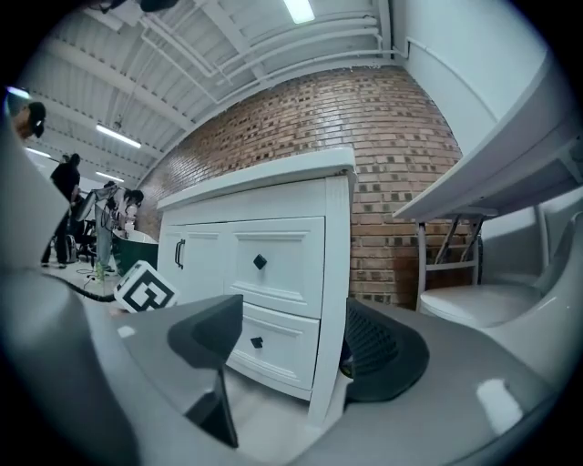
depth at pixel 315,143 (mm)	850
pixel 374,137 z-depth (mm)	702
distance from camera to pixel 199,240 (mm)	443
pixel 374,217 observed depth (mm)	661
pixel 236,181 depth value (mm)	359
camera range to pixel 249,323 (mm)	317
